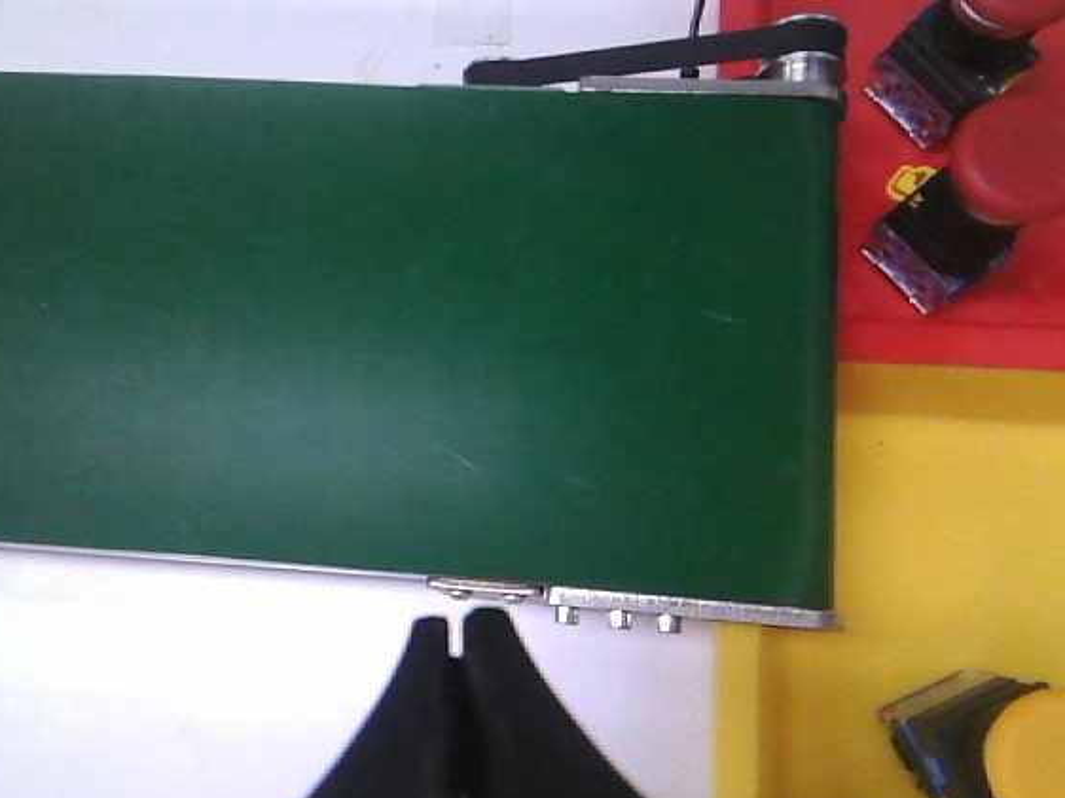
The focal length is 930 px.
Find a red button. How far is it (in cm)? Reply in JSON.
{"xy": [1009, 146], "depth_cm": 26.3}
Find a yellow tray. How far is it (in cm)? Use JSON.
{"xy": [948, 453], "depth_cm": 32.3}
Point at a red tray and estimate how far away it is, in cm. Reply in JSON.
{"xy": [1009, 323], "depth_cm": 32.6}
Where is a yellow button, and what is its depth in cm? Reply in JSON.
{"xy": [1024, 740], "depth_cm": 23.4}
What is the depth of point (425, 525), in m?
0.263
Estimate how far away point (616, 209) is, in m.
0.278
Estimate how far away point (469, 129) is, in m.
0.285
